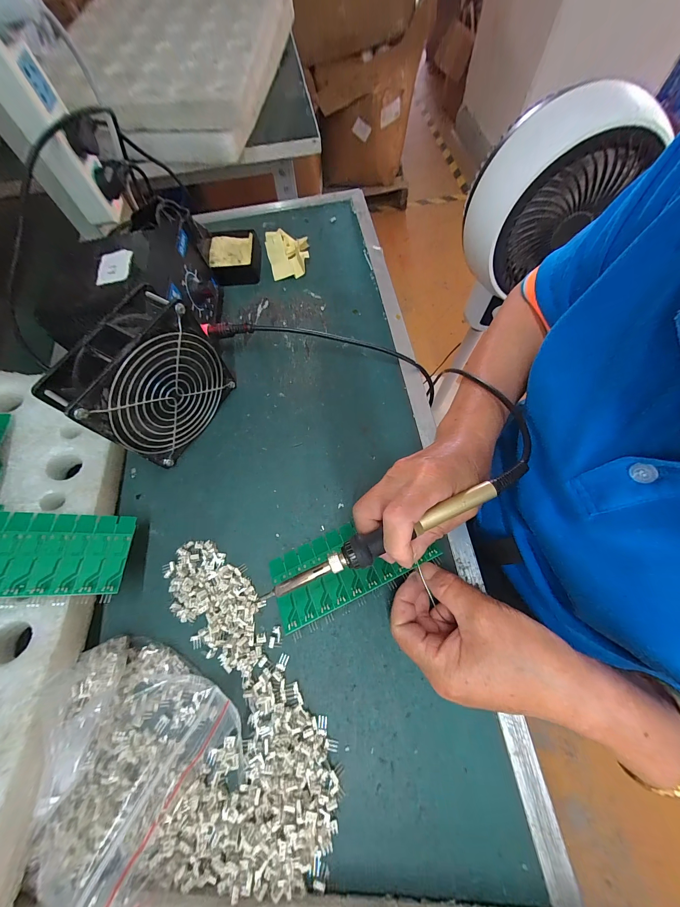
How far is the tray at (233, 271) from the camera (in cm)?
39.5
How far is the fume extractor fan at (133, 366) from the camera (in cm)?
27.1
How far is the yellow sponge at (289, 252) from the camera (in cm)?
39.9
